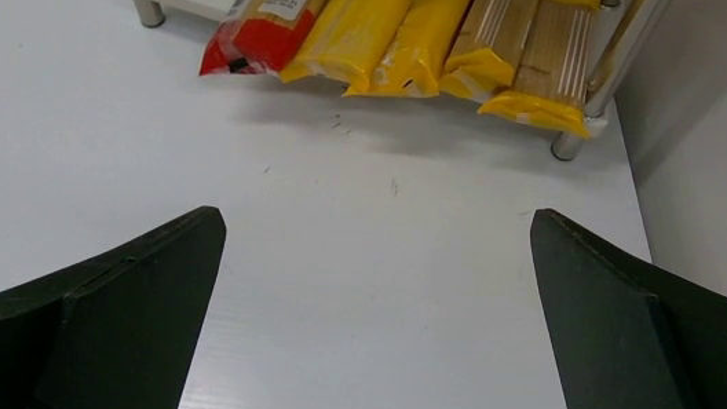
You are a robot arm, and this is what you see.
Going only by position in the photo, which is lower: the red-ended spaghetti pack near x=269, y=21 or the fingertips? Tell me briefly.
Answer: In the photo, the fingertips appear lower than the red-ended spaghetti pack near x=269, y=21.
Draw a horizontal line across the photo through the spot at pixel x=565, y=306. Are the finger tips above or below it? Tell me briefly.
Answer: In the photo, the finger tips are above the spot at pixel x=565, y=306.
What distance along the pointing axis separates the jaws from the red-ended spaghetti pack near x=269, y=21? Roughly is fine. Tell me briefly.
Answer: Looks like 0.30m.
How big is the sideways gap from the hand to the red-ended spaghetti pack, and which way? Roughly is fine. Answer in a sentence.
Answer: It comes to 0.10m left.
